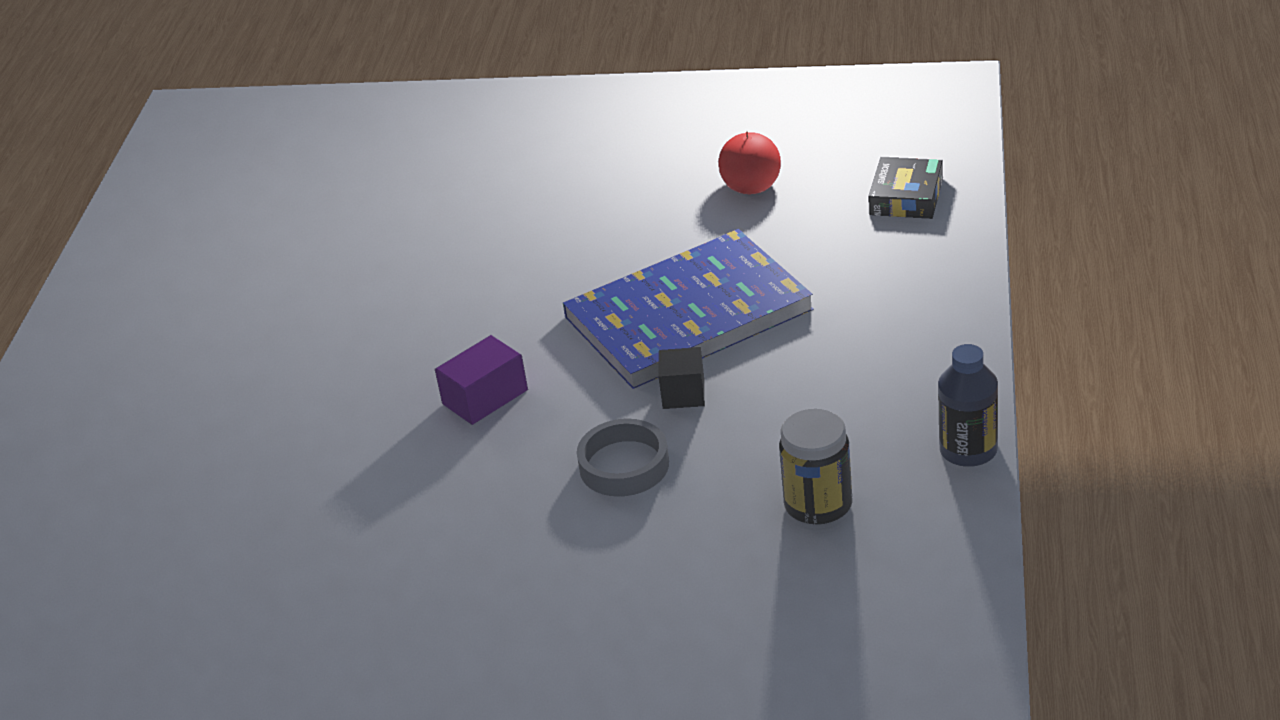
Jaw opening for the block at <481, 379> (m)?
0.07 metres.
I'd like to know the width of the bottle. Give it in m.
0.06 metres.
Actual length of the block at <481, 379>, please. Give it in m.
0.10 metres.
